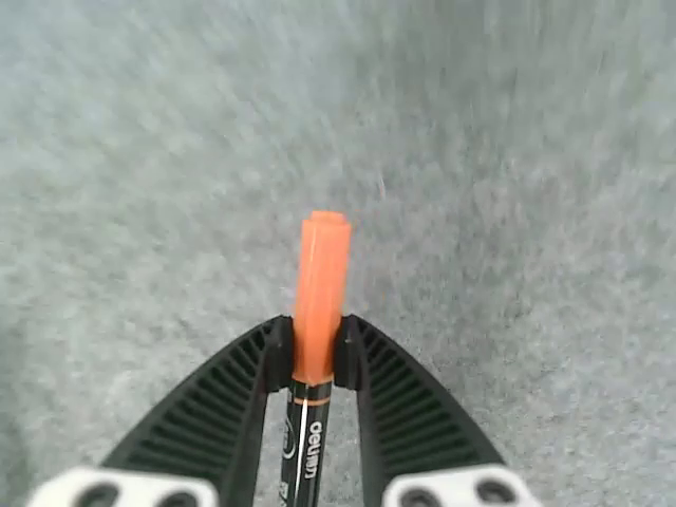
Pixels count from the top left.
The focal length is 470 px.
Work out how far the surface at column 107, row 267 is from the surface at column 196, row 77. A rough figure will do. Roughly 118 mm.
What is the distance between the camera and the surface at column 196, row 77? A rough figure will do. That's 261 mm.
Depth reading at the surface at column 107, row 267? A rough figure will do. That's 271 mm.
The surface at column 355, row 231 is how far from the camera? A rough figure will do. Approximately 263 mm.
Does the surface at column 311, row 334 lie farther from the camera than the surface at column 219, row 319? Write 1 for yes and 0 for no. 0
